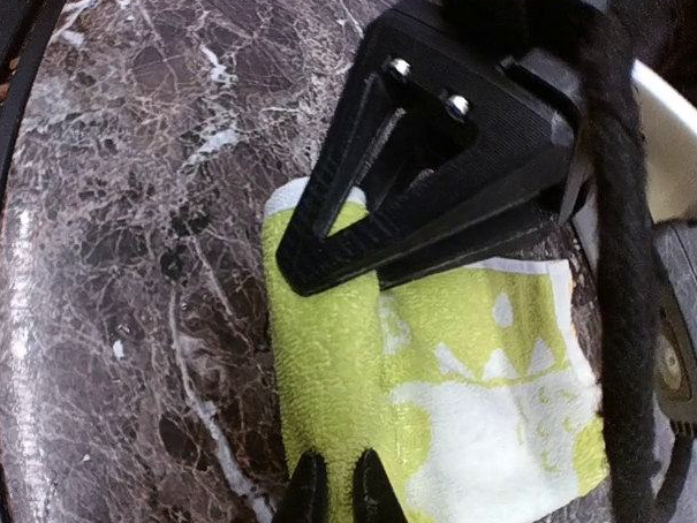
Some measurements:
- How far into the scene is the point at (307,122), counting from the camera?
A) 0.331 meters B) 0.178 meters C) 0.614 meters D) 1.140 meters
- B
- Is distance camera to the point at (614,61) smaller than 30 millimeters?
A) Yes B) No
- B
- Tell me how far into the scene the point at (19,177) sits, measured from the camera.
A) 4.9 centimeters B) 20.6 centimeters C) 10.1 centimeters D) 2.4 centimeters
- C
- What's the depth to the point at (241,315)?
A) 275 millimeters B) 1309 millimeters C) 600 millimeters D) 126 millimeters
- D
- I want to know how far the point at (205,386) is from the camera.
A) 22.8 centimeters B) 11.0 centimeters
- B
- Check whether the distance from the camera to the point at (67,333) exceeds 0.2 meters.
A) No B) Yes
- A
